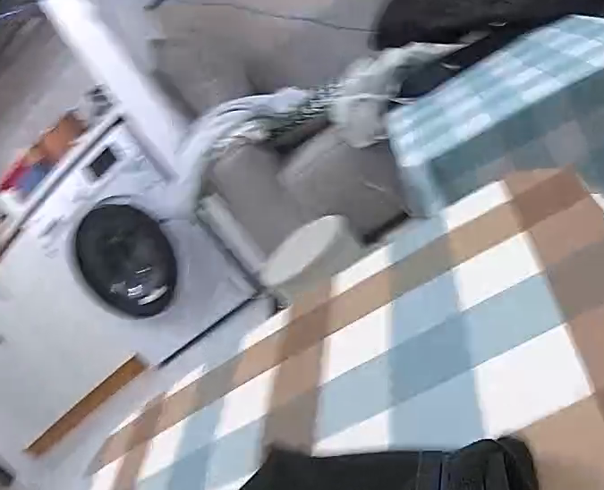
is point [354, 72] closer than 100cm to the camera
1) Yes 2) No

2) No

Give me the direct distance from point [354, 72] to point [293, 386].
1) 88cm 2) 141cm

2) 141cm

Camera distance of point [400, 9]?
1) 383cm 2) 260cm 3) 176cm

3) 176cm

If I'm looking through this camera, how far away is point [79, 137]?
1) 222cm 2) 429cm 3) 1603cm 4) 829cm

1) 222cm

